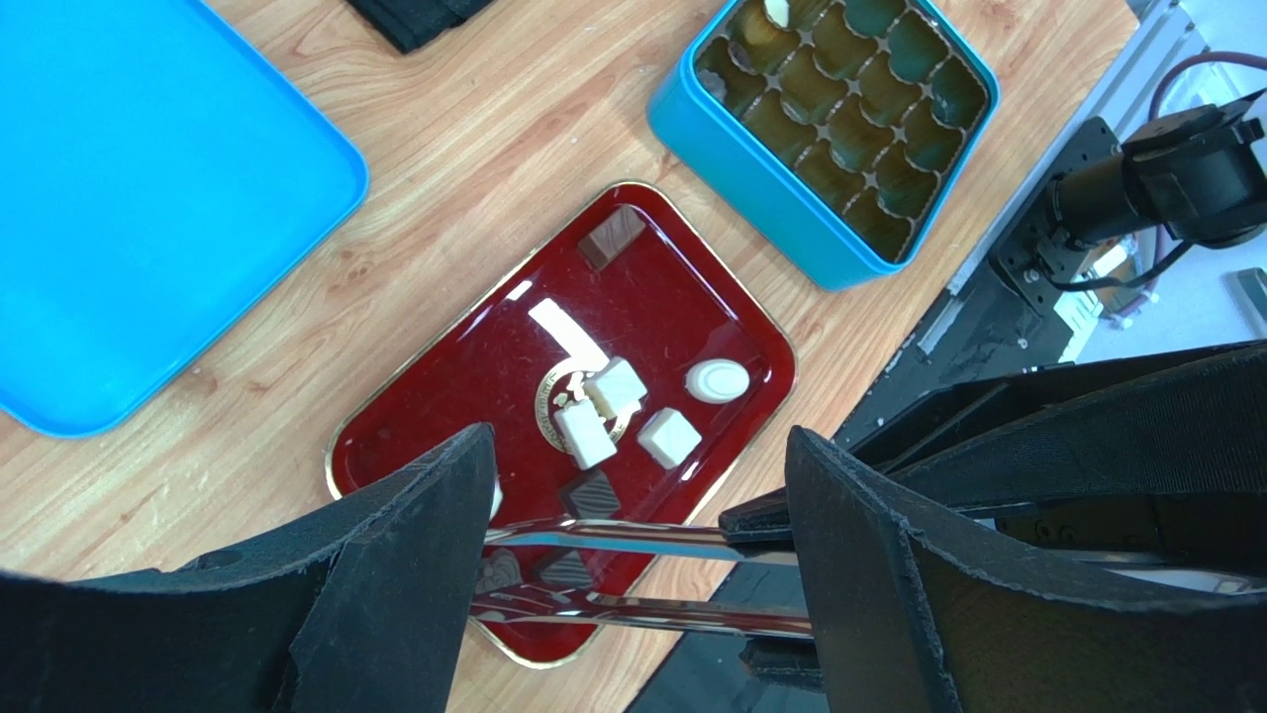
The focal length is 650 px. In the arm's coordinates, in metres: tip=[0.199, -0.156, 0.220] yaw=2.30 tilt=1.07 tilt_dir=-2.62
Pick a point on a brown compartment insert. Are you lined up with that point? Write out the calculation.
Brown compartment insert: pixel (846, 133)
Where the gripper would land if lowered vertically: (505, 453)
Offset right in the image ≈ 0.198 m
Offset up in the image ≈ 0.200 m
Image right, in the arm's axes = (cos(yaw), sin(yaw)) = (cos(2.30), sin(2.30)) = (-0.666, 0.746)
Image up, in the arm's axes = (-sin(yaw), cos(yaw)) = (-0.746, -0.666)
Move = offset right · image right + offset up · image up = 0.198 · (-0.666, 0.746) + 0.200 · (-0.746, -0.666) = (-0.281, 0.015) m
New position = tip + move = (0.199, -0.156) + (-0.281, 0.015) = (-0.082, -0.141) m
Distance to move = √((-0.281)² + 0.015²) = 0.281 m
Lined up (within 0.02 m)? 0.281 ≥ 0.02, so no
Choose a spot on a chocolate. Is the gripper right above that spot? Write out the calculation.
Chocolate: pixel (613, 389)
Where the gripper would land if lowered vertically: (505, 453)
Offset right in the image ≈ 0.055 m
Offset up in the image ≈ 0.034 m
Image right, in the arm's axes = (cos(yaw), sin(yaw)) = (cos(2.30), sin(2.30)) = (-0.666, 0.746)
Image up, in the arm's axes = (-sin(yaw), cos(yaw)) = (-0.746, -0.666)
Move = offset right · image right + offset up · image up = 0.055 · (-0.666, 0.746) + 0.034 · (-0.746, -0.666) = (-0.062, 0.018) m
New position = tip + move = (0.199, -0.156) + (-0.062, 0.018) = (0.137, -0.138) m
Distance to move = √((-0.062)² + 0.018²) = 0.065 m
Lined up (within 0.02 m)? 0.065 ≥ 0.02, so no
